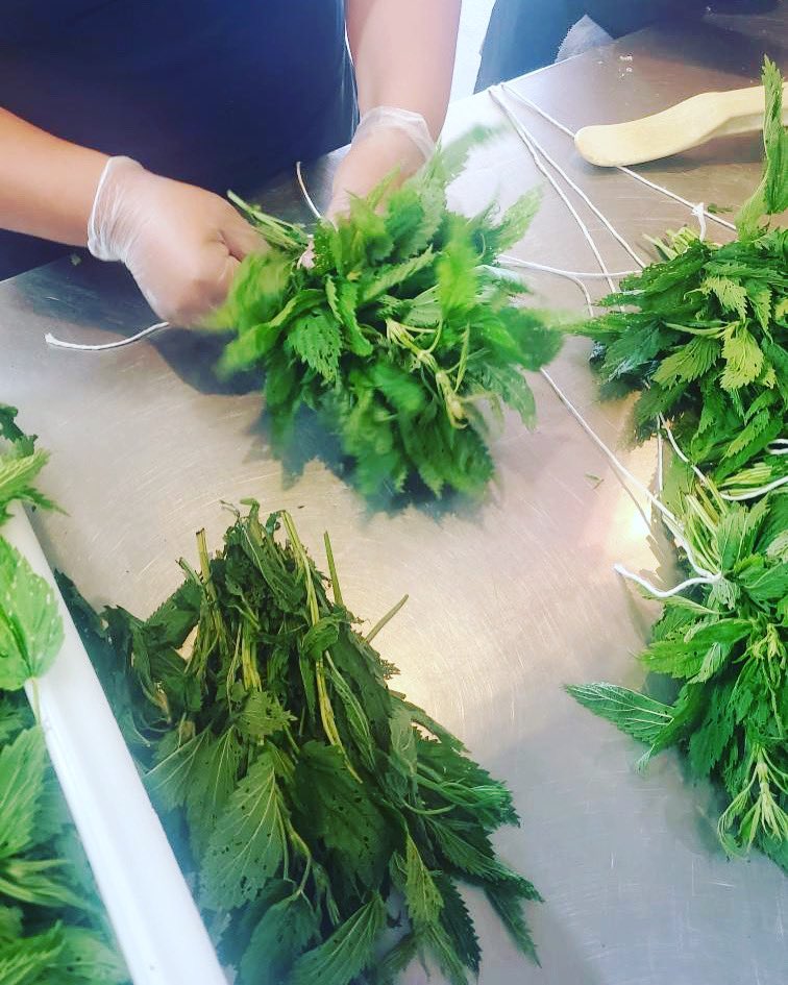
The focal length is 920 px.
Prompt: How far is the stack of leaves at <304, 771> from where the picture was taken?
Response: 55.6 centimeters

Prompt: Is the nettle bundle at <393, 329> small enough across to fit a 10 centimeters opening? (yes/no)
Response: No

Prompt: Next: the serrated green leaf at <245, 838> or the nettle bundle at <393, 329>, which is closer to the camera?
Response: The serrated green leaf

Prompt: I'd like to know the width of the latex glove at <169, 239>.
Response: 8.5 centimeters

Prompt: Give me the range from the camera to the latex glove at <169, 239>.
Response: 69.3 centimeters

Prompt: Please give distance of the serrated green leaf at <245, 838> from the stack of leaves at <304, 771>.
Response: 5.3 centimeters

